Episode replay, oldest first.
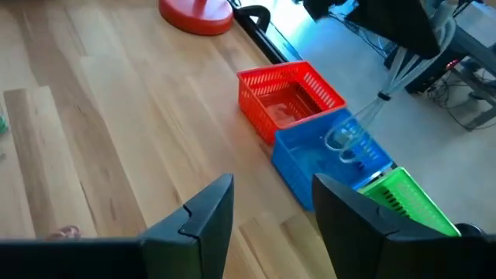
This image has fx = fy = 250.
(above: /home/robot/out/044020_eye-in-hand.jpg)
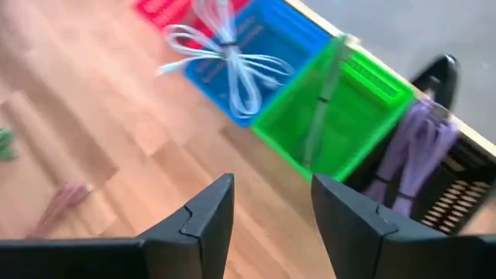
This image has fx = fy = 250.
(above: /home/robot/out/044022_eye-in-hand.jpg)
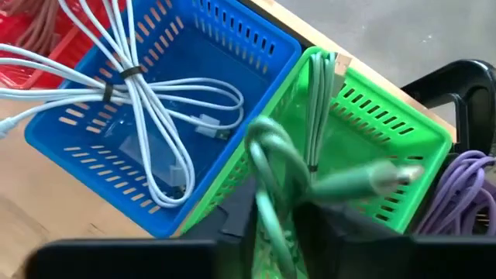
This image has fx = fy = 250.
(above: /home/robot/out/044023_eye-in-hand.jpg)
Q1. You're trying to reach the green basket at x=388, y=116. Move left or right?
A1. right

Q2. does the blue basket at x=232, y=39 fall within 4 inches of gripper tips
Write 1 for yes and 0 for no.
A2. 0

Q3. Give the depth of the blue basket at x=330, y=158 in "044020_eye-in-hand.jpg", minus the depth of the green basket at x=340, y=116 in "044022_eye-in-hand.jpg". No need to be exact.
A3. 3 inches

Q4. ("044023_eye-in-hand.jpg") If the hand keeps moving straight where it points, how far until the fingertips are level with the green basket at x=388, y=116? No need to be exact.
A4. ~3 inches

